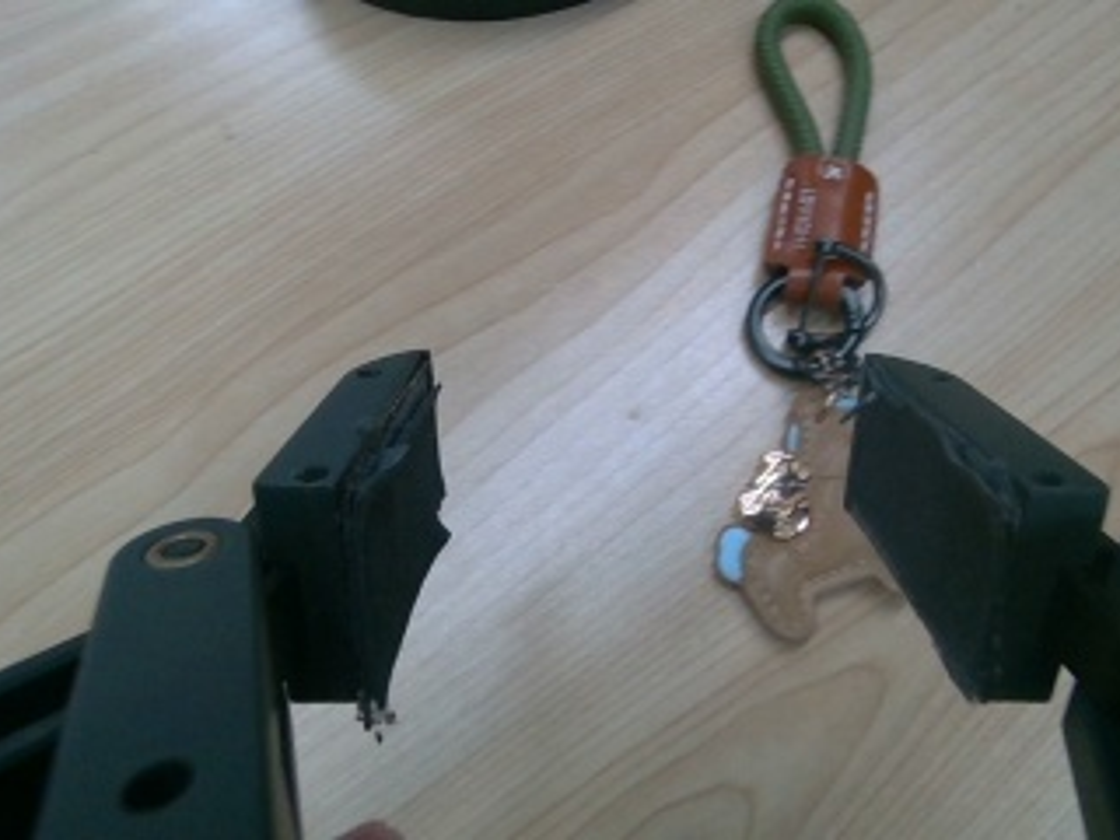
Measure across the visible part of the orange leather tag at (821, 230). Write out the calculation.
Actual span ≈ 2.5 cm
Opposite edges: (772, 225), (873, 237)
Span in the image = √((873 − 772)² + (237 − 225)²) = 102 px
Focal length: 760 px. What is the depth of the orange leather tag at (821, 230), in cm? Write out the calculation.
Distance = focal length × actual span ÷ span in the image = 760 × 2.5 ÷ 102 = 18.6 cm
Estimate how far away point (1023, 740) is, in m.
0.154
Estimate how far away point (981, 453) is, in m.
0.080
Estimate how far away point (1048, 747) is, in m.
0.153
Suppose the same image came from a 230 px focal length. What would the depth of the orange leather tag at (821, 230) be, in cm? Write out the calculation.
Distance = focal length × actual span ÷ span in the image = 230 × 2.5 ÷ 102 = 5.6 cm
